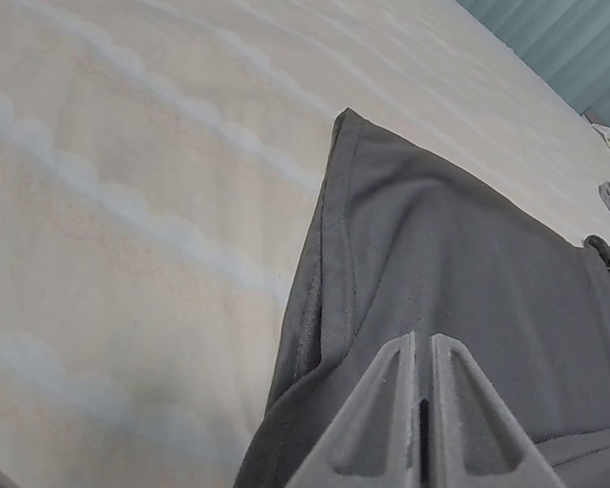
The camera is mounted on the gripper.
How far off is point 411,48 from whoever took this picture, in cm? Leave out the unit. 41.8
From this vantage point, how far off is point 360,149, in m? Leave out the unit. 0.241
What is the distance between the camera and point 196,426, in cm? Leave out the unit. 13.4
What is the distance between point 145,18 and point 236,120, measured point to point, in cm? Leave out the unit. 10.9
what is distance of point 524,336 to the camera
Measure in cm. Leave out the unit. 22.8
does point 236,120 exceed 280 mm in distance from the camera no
